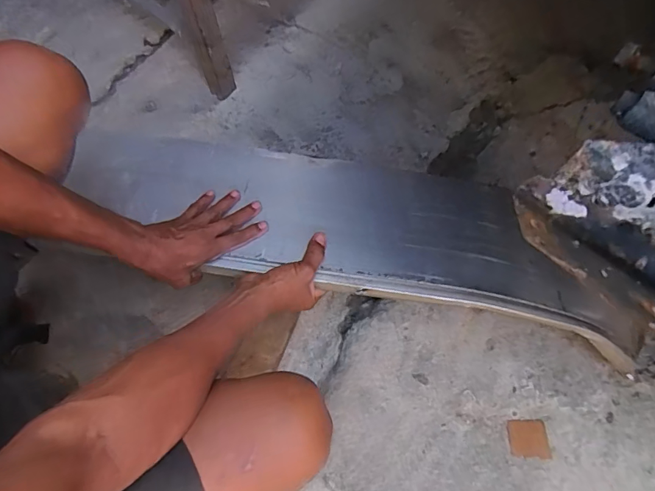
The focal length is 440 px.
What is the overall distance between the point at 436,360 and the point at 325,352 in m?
0.169

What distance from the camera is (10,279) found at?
480 millimetres

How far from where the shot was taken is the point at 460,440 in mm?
648

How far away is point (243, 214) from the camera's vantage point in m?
0.608

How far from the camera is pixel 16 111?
425 millimetres

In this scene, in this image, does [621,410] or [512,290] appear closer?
[512,290]

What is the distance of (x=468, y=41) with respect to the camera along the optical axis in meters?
0.936

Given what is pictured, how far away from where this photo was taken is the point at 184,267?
0.551 m

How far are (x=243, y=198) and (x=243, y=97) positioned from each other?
1.061ft

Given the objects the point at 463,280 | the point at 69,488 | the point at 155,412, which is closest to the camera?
the point at 69,488

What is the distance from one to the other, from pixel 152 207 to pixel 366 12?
64.0 centimetres

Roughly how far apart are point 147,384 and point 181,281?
8.18 inches

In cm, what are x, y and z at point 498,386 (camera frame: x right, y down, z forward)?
(25.4, 21.1, 68.0)

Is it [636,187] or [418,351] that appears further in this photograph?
[418,351]

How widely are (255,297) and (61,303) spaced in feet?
1.356

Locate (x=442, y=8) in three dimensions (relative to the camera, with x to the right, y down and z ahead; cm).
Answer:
(24.2, -50.4, 95.6)

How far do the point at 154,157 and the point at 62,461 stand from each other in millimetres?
478

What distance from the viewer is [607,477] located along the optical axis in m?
0.646

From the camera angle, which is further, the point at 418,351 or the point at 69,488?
the point at 418,351

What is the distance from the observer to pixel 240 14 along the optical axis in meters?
0.939

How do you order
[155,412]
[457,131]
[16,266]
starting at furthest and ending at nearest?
[457,131] → [16,266] → [155,412]

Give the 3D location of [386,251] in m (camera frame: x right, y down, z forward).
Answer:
(0.079, 0.009, 0.606)

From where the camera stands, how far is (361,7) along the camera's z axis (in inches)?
37.42
